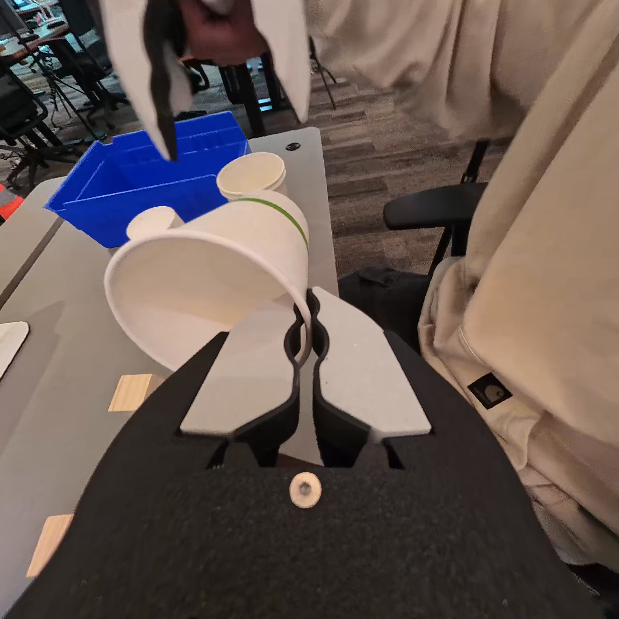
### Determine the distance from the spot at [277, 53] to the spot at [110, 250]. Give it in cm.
approximately 50.6 centimeters

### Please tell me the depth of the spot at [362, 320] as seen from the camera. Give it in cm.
approximately 10.2 centimeters

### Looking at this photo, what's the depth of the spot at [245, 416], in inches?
approximately 2.6 inches

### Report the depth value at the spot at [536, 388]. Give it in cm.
approximately 27.1 centimeters

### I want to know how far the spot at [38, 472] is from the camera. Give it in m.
approximately 0.289 meters

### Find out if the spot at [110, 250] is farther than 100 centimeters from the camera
no

